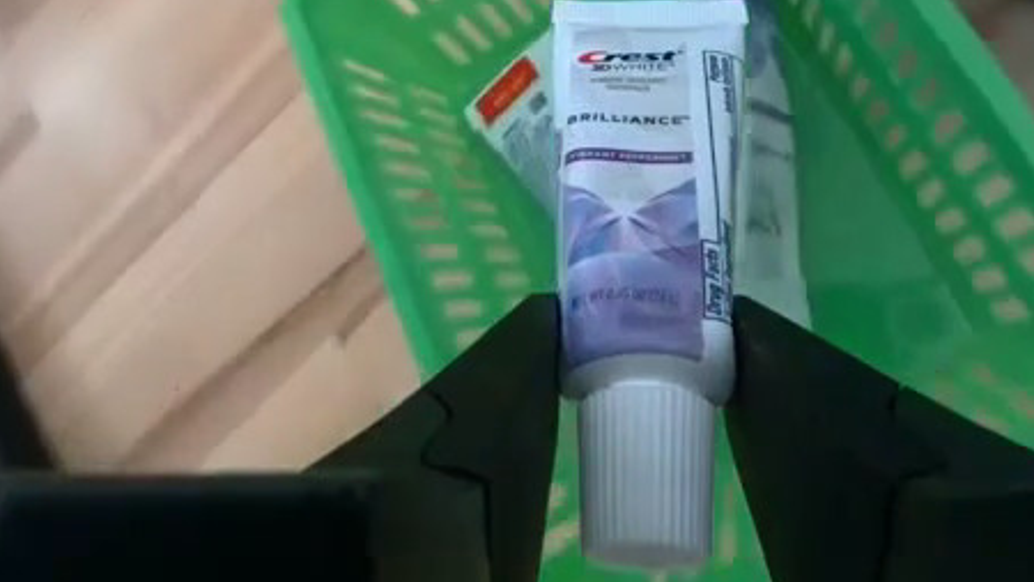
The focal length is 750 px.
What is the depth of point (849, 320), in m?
0.17
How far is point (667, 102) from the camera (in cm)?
10.1
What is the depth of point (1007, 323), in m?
0.15
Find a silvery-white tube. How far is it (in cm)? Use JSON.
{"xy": [646, 56], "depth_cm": 10.5}
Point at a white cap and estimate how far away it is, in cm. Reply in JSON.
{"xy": [646, 419], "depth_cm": 8.5}
